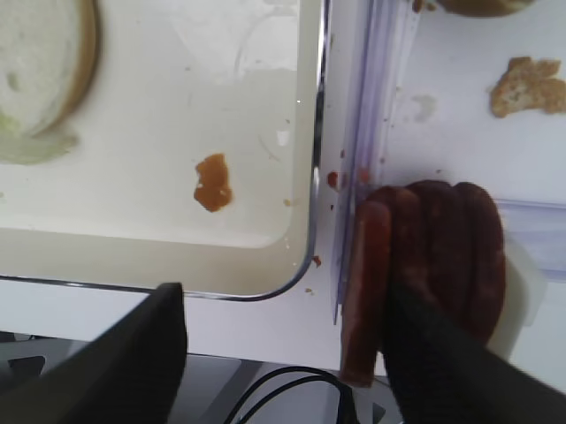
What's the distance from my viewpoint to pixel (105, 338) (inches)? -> 3.5 in
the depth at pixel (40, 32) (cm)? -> 14.9 cm
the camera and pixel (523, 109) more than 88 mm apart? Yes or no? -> Yes
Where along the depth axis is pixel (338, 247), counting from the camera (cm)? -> 19.2 cm
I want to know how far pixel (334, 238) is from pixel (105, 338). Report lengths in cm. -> 11.8 cm
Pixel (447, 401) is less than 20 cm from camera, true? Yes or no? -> Yes
